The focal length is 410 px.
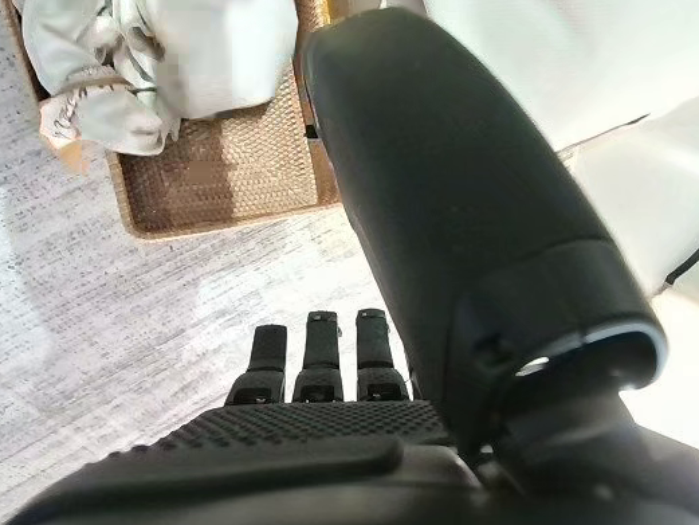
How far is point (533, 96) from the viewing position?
1.792 feet

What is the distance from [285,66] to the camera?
62.5 cm

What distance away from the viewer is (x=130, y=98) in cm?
49.8

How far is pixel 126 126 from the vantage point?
0.496 m

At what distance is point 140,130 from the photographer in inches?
19.82

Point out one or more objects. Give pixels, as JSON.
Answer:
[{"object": "basket", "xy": [220, 175]}]

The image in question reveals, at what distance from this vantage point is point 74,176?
0.761 m

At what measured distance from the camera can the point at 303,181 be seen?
0.694 meters

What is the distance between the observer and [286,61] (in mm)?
623
